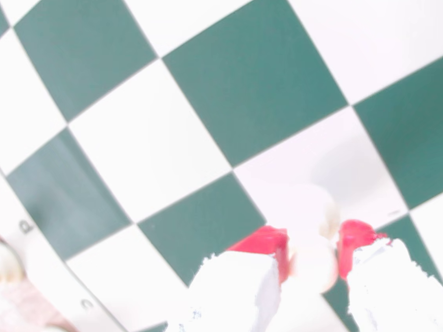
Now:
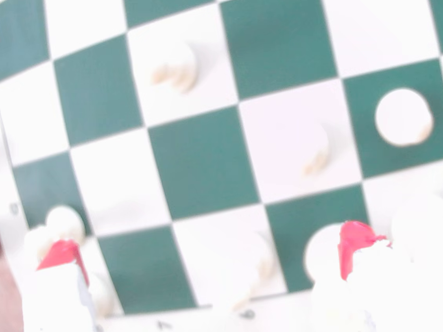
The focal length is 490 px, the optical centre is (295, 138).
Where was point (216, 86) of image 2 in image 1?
[378, 202]
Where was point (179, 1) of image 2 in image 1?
[297, 114]
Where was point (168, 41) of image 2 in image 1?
[299, 167]
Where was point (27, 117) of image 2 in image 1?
[129, 286]
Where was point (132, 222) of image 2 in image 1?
out of view
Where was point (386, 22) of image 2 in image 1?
out of view
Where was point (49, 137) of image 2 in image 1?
[171, 301]
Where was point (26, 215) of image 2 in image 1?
out of view
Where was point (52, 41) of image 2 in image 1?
[124, 199]
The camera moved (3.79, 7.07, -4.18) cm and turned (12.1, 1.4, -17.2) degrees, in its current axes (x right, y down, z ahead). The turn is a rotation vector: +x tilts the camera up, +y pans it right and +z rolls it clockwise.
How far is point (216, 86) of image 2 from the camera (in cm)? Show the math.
In image 1: (378, 202)
Lens distortion: small
Without the rotation = (378, 202) rotated by (-12.1, -1.4, 17.2) degrees = (330, 332)
Shift in y = 332 - 86 = 246 px
Pixels from centre = 332 - 138 = 194 px
Depth = (focal length · move down - pixels from centre · move ahead) / shift = (490 · 7.07 - 194 · (-4.18)) / 246 = (3464.3 - (-810.92)) / 246 = 4275.22 / 246 = 17.4 cm
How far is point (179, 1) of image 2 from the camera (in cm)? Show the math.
In image 1: (297, 114)
Lens distortion: too large to triangulate
Depth by eye ≈ 16.9 cm
